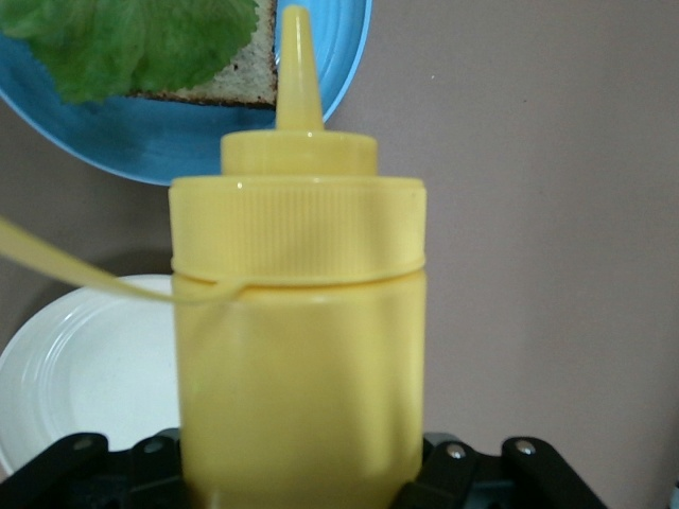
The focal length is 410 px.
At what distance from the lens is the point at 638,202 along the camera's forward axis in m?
0.30

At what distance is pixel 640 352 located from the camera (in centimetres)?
34.3

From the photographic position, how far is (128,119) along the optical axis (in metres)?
0.23

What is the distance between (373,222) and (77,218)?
23.0 centimetres

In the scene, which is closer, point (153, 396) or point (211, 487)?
point (211, 487)

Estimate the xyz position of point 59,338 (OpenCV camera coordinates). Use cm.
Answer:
(-17.1, 5.0, 24.7)

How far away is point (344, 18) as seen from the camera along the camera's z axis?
0.22m

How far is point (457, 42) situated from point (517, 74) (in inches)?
1.77

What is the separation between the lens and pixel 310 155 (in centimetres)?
8.3

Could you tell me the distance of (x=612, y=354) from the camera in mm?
338

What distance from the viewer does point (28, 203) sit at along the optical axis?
9.18 inches

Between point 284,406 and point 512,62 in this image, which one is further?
point 512,62

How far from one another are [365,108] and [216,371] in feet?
0.69

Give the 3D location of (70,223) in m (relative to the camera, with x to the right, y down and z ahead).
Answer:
(-0.160, -0.020, 0.240)

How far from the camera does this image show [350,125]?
0.824 ft

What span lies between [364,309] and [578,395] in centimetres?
34.9

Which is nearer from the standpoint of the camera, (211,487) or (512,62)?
(211,487)
